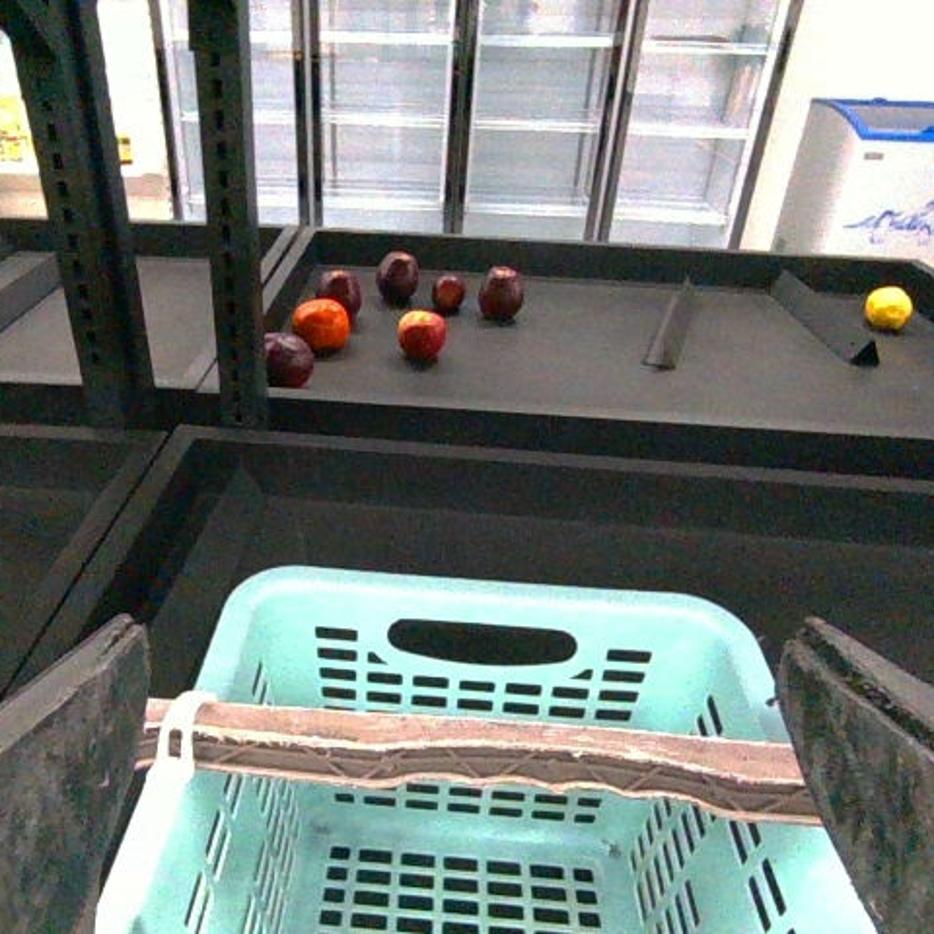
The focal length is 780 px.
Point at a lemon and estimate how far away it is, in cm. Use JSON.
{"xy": [890, 306], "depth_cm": 132.7}
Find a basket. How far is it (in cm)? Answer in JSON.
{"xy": [224, 855], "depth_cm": 36.1}
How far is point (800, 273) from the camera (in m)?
1.494
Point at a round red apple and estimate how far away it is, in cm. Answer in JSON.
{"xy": [423, 329], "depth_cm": 119.9}
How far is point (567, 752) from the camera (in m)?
0.203
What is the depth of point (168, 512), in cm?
74.7
